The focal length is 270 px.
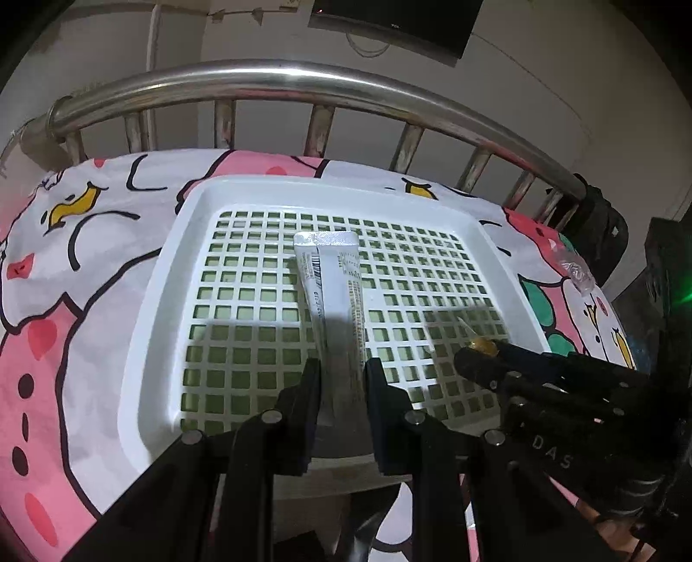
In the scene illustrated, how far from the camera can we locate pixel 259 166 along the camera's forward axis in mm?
295

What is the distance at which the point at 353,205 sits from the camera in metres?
0.261

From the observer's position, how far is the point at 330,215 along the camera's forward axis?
0.255 meters

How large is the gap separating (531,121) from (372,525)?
1.996 m

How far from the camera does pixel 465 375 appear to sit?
0.492 feet

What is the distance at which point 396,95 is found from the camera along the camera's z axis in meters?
0.275

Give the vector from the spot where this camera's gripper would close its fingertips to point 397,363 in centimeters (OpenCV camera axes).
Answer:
(3.8, 1.0, 4.4)

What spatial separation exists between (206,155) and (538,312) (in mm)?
470

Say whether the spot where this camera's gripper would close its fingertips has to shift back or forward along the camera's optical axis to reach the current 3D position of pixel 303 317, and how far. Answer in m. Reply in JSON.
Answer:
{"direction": "forward", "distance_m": 0.049}

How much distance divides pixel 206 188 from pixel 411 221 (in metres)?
0.215

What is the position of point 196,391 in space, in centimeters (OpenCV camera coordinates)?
(-8.4, 5.5, 13.2)

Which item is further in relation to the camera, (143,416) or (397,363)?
(397,363)

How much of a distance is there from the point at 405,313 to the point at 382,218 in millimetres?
119

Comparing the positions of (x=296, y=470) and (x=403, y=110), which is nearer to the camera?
(x=296, y=470)

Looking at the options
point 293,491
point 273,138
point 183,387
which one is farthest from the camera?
point 273,138

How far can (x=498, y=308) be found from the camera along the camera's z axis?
0.770ft

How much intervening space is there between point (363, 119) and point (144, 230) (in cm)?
130.3

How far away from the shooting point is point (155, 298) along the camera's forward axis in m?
0.134

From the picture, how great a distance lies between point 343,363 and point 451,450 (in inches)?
2.72

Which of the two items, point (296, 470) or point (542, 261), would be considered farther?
point (542, 261)

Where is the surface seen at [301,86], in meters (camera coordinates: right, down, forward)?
(-0.050, -0.262, 0.250)

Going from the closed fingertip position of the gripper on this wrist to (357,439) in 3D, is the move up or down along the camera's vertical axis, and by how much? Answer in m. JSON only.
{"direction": "down", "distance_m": 0.028}

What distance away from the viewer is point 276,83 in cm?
24.0

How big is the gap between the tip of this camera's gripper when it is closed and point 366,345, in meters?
0.051

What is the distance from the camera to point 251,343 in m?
0.159

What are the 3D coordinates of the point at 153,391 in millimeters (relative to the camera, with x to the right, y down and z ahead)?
(-103, 51, 112)

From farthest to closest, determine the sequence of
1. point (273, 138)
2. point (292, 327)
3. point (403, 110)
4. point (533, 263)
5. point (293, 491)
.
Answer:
point (273, 138), point (533, 263), point (403, 110), point (292, 327), point (293, 491)
